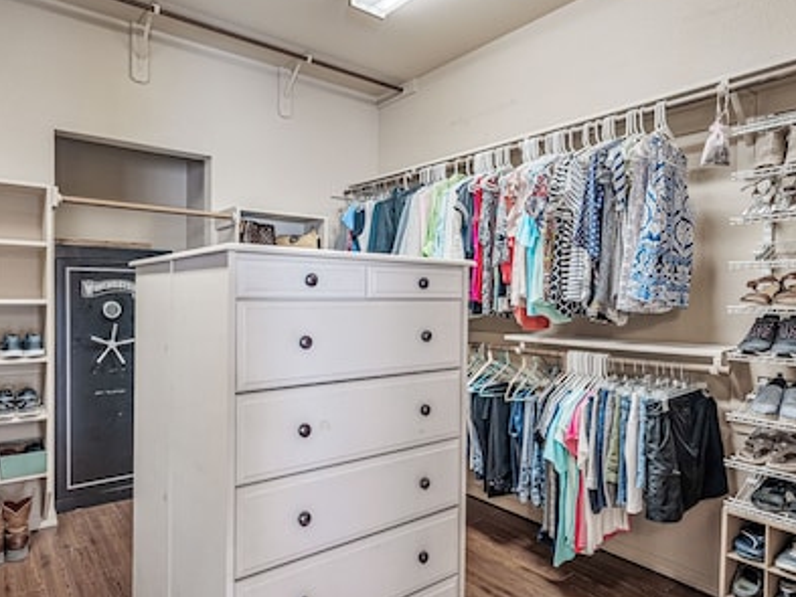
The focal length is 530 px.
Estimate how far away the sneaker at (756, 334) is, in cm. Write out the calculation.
Opposite edges: (769, 314), (752, 354)
True span parallel to the image plane ≈ 16.4 cm
Apparent span = √((769 - 752)² + (354 - 314)²) = 43 px
Distance = focal length · true span / apparent span = 530 · 16.4 / 43 = 202.1 cm
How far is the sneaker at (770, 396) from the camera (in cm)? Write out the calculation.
Opposite edges: (776, 375), (763, 417)
True span parallel to the image plane ≈ 16.2 cm
Apparent span = √((776 - 763)² + (417 - 375)²) = 44 px
Distance = focal length · true span / apparent span = 530 · 16.2 / 44 = 195.1 cm
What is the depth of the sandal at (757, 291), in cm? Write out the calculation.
Opposite edges: (740, 302), (780, 278)
True span parallel to the image plane ≈ 17.2 cm
Apparent span = √((780 - 740)² + (302 - 278)²) = 47 px
Distance = focal length · true span / apparent span = 530 · 17.2 / 47 = 194.0 cm
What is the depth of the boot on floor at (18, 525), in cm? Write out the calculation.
Opposite edges: (17, 500), (16, 560)
True span parallel to the image plane ≈ 28.9 cm
Apparent span = √((17 - 16)² + (560 - 500)²) = 60 px
Distance = focal length · true span / apparent span = 530 · 28.9 / 60 = 255.3 cm
